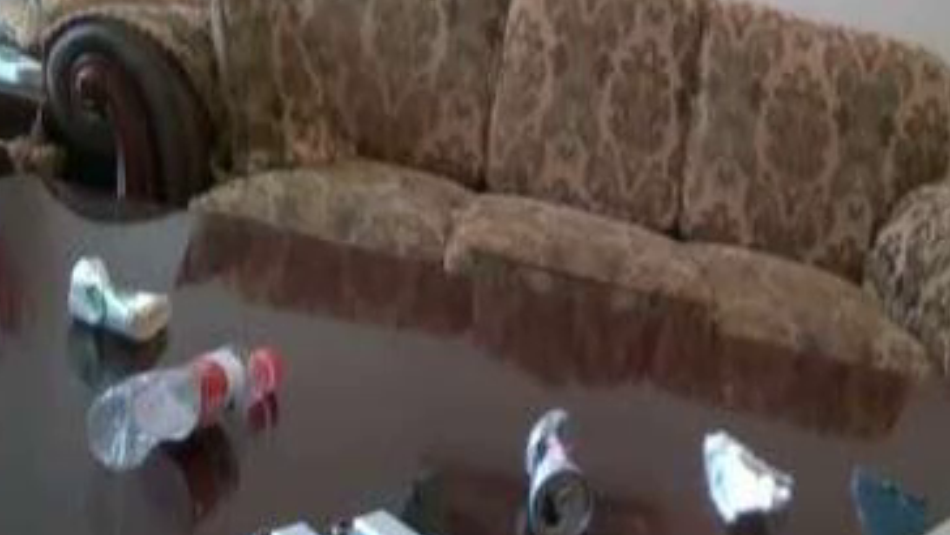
Please tell me the depth of the bottle at (163, 405) as seen from the camera. I need it in centimetres. Answer: 71.0
How much does the bottle at (163, 405) measure along its longest side in centimetres? Answer: 18.7
